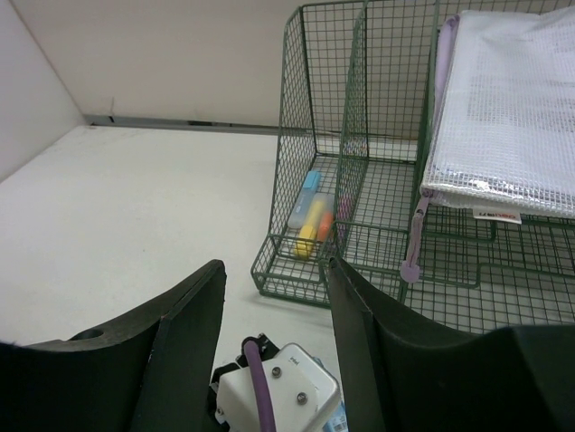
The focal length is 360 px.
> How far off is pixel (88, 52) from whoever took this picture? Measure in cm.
Depth: 78.4 centimeters.
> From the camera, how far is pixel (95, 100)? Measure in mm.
About 877 millimeters.
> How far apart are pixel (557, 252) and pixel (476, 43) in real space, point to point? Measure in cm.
Around 27.6 centimeters, point to point.
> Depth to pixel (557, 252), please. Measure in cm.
Roughly 43.7 centimeters.
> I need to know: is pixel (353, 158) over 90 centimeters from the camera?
no
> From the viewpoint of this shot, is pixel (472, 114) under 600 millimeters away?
yes
